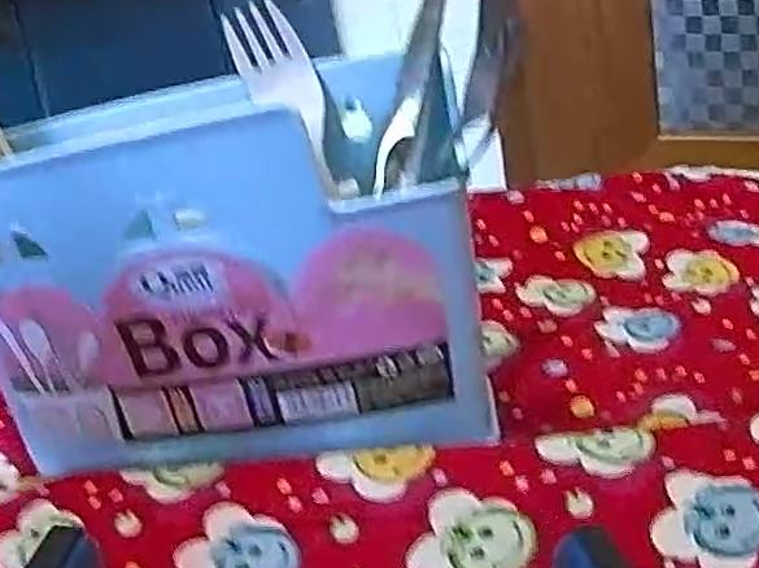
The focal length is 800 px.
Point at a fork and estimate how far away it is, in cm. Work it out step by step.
Pixel: (267, 55)
Edge pixels: (242, 8), (336, 181)
Size in pixels = sqrt((336 - 242)^2 + (181 - 8)^2) = 197 px
True size ≈ 7.5 cm
Depth = focal length * true size / size in pixels = 800 * 7.5 / 197 = 30.5 cm
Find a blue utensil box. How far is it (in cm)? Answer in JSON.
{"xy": [160, 271], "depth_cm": 25.3}
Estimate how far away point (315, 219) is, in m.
0.244
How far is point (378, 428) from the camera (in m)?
0.281
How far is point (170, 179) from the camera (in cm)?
23.9
